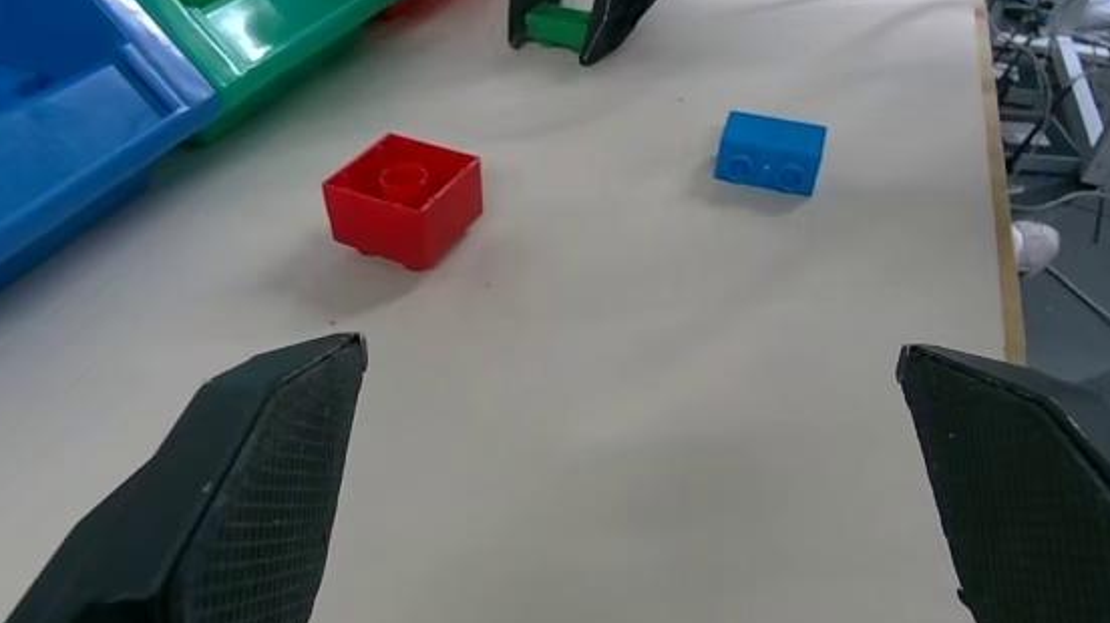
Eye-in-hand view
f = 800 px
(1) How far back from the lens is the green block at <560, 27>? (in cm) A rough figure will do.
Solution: 31 cm
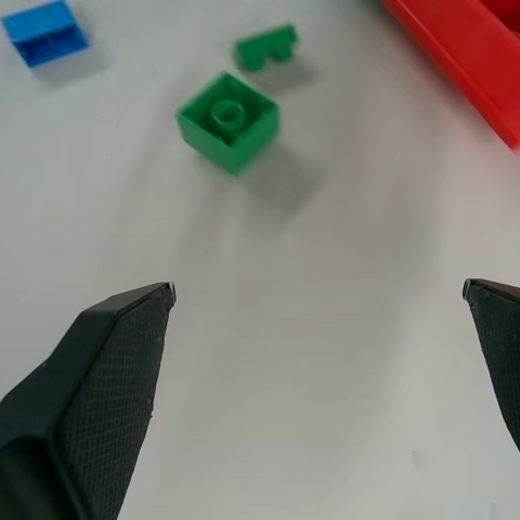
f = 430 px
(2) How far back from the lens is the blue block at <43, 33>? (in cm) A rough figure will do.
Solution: 21 cm
